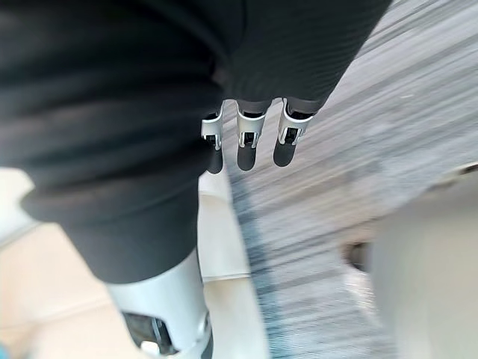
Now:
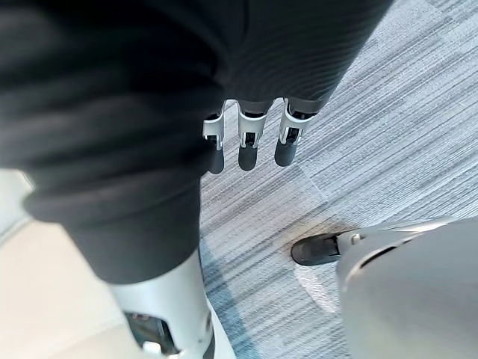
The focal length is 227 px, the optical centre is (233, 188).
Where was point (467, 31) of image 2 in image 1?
out of view
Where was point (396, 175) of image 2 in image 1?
out of view
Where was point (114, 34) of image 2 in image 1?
on the gripper
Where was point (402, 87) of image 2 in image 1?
out of view
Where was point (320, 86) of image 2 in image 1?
on the gripper
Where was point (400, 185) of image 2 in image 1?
out of view
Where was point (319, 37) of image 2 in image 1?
on the gripper
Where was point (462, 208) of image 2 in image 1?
out of view
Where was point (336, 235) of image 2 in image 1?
hidden
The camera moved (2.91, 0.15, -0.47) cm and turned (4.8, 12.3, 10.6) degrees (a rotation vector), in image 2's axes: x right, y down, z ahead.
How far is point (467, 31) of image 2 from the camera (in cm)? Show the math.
In image 1: out of view, so can't triangulate
Depth by eye ≈ 55.2 cm
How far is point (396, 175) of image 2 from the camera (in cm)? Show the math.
In image 1: out of view, so can't triangulate
Depth by eye ≈ 53.8 cm
